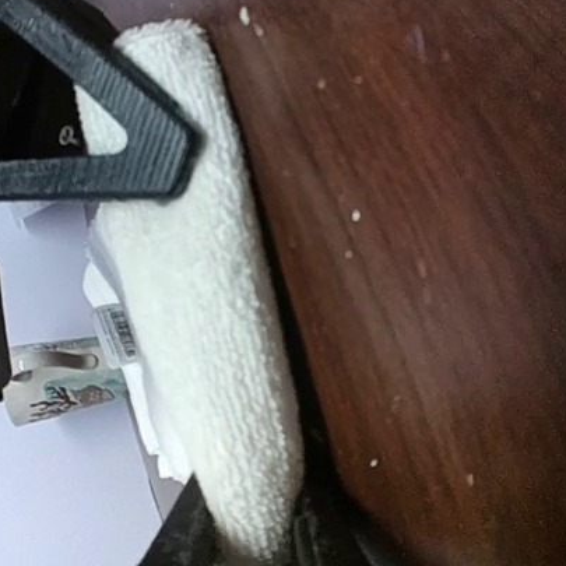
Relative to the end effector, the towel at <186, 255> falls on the left.
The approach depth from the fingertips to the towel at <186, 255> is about 15 millimeters.
